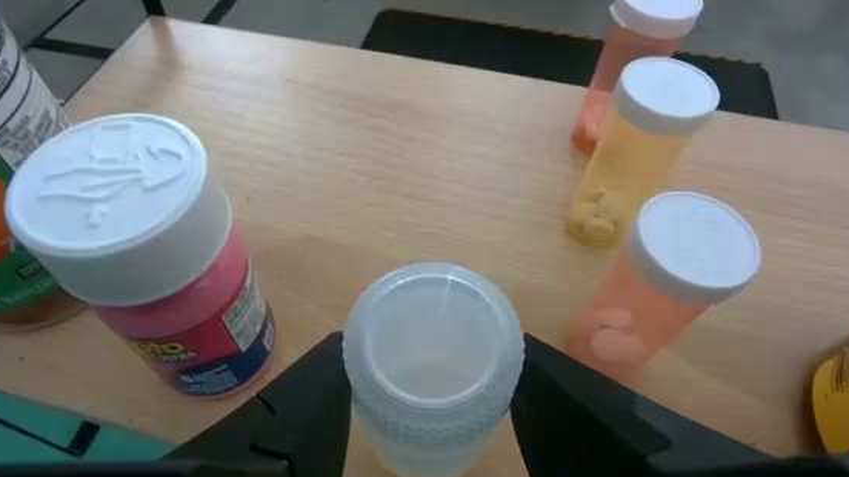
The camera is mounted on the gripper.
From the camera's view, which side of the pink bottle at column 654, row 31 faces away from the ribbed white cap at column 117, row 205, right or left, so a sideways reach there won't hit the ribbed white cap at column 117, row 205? right
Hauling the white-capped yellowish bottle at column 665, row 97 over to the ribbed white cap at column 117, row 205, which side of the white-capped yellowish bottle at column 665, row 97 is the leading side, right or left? left
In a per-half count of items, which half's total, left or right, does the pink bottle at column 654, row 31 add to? right
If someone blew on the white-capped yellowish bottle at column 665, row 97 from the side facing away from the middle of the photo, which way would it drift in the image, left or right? left
